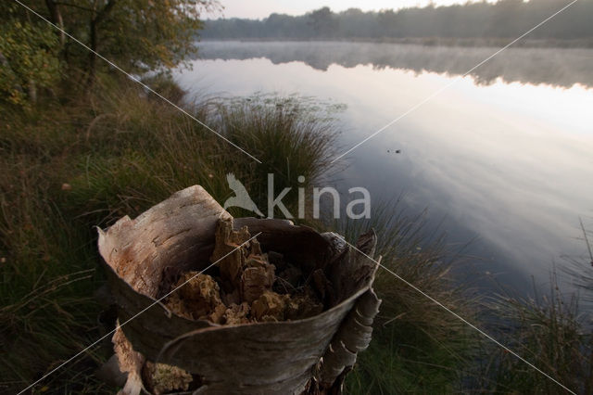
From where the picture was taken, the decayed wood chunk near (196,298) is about 327 mm away.
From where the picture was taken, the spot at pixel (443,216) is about 484 mm away.
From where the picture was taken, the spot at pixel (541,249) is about 436 mm away.
